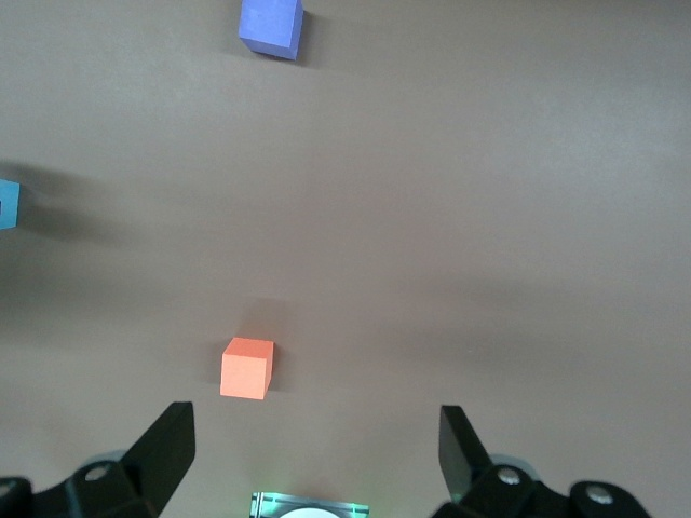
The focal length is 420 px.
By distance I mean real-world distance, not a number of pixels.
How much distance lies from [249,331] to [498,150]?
43.2 centimetres

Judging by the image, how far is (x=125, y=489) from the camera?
0.102 meters

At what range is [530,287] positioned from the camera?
603 mm

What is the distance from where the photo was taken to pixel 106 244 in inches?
23.00

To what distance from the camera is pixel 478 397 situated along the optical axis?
2.111 ft

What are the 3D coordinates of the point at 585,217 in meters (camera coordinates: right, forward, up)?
(0.332, 0.579, 0.060)

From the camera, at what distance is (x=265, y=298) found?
1.983ft

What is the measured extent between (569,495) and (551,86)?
0.565m

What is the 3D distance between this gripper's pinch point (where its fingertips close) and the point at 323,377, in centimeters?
48.5

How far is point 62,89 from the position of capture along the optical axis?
1.758 feet

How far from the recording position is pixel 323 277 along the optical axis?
0.598 metres

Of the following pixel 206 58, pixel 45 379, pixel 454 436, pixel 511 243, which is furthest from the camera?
pixel 45 379

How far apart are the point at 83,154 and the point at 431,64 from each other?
47.5 centimetres

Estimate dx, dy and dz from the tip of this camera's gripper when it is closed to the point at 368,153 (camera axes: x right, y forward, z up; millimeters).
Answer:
(38, 394, 203)

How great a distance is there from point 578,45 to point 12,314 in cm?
86.5

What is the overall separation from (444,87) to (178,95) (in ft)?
1.131

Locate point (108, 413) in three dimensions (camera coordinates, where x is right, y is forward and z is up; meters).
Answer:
(-0.375, 0.647, -0.240)

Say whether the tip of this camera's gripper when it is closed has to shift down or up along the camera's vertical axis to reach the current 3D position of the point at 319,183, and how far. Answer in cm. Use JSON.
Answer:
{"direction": "up", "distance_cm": 16.4}

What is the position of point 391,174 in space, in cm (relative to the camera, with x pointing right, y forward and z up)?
(5.8, 56.5, 11.7)

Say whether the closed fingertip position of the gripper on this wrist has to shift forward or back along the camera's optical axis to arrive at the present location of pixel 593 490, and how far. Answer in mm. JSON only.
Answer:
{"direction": "back", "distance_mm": 67}

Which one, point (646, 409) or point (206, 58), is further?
point (646, 409)

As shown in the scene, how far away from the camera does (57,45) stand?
52.3cm

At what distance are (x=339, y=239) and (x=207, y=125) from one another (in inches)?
9.06

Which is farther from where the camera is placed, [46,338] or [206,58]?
[46,338]

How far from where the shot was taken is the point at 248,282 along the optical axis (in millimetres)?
599

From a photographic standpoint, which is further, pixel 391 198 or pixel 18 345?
pixel 18 345

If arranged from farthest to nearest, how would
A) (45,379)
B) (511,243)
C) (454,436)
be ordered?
(45,379) > (511,243) > (454,436)
